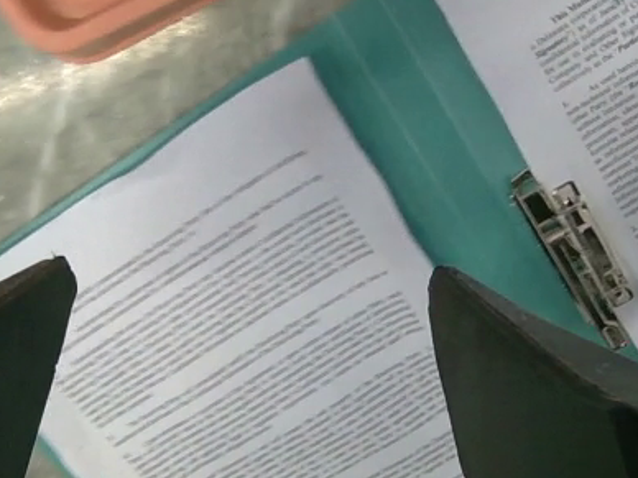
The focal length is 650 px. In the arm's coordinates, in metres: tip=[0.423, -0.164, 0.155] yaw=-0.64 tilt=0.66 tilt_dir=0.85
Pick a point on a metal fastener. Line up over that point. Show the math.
Metal fastener: pixel (571, 253)
Where the gripper would land: (243, 170)
Offset right in the image ~ 0.151 m
Offset up in the image ~ -0.039 m
Image right, in the arm's axes = (cos(yaw), sin(yaw)) = (cos(-0.64), sin(-0.64)) = (0.802, -0.597)
Image up, in the arm's axes = (-sin(yaw), cos(yaw)) = (0.597, 0.802)
Move = offset right * image right + offset up * image up = 0.151 * (0.802, -0.597) + (-0.039) * (0.597, 0.802) = (0.098, -0.121) m
Goal = tip + move = (0.423, -0.164) + (0.098, -0.121) = (0.521, -0.285) m
Length of the move = sqrt(0.098**2 + (-0.121)**2) = 0.156 m
Lined up already (within 0.02 m)? 0.156 >= 0.02, so no
